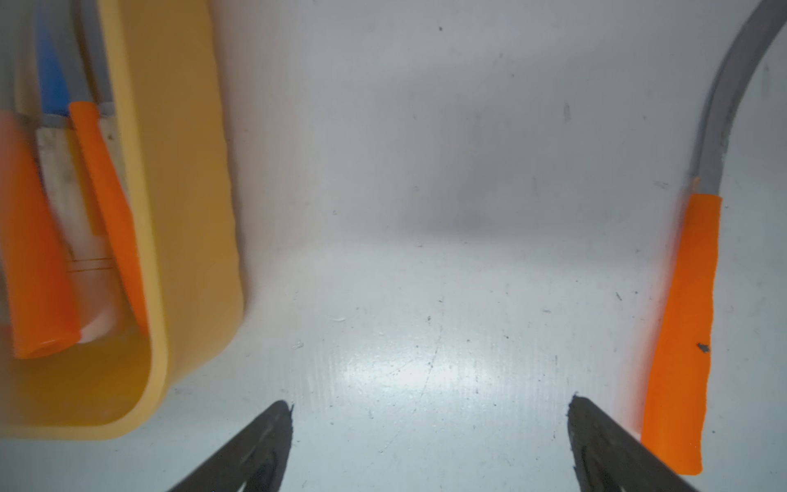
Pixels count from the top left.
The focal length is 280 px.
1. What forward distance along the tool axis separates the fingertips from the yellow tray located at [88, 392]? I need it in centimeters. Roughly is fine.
Roughly 5 cm.
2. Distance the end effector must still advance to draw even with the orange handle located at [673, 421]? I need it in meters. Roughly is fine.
Roughly 0.03 m ahead of the tips.
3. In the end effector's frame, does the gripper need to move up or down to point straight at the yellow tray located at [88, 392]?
Move the gripper down.
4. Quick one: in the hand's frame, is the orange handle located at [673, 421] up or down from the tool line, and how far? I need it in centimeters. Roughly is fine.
It's 5 cm down in the gripper's frame.
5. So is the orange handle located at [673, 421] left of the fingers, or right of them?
It's right for the orange handle located at [673, 421].
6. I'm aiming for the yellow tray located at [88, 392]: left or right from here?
I'm going with left.
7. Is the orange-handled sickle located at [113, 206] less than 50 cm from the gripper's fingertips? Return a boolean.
true
